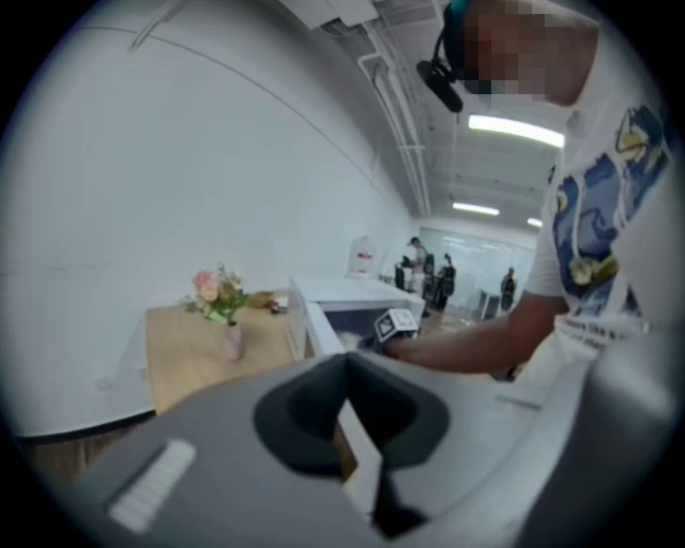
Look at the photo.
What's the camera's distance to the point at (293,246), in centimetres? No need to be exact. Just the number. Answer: 124
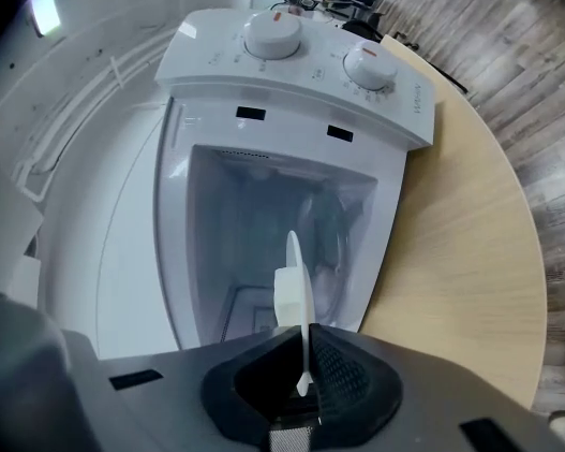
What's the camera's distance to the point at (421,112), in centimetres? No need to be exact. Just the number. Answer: 10
